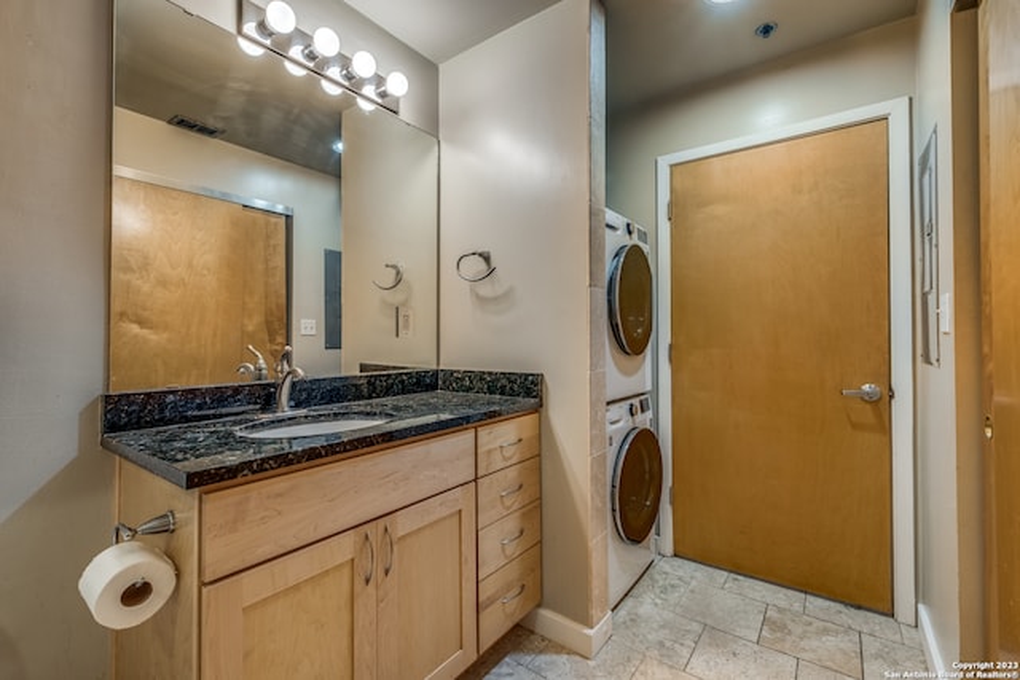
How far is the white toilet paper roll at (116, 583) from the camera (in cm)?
88.3
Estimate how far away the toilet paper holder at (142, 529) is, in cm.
95.0
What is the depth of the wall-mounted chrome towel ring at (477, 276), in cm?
196.3
